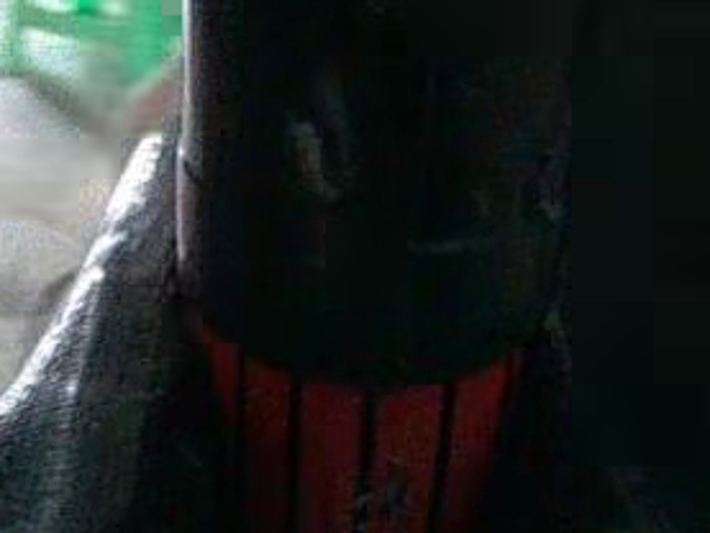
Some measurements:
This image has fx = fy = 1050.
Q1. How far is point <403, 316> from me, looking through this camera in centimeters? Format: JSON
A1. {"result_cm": 6.3}

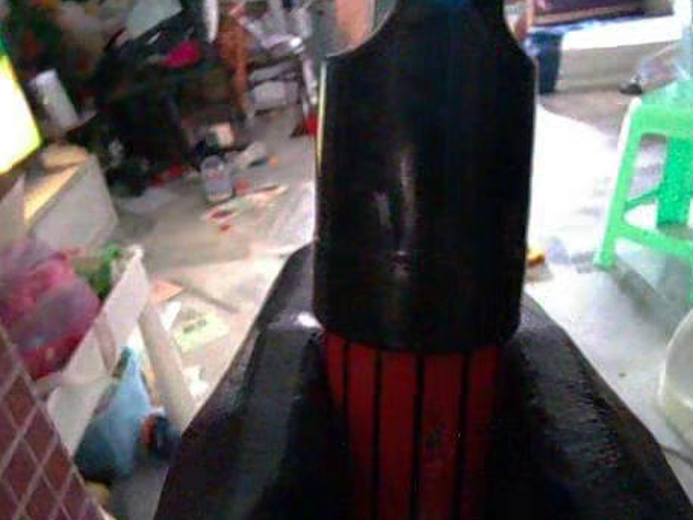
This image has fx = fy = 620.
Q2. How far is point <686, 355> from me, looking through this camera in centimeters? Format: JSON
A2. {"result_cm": 101.4}

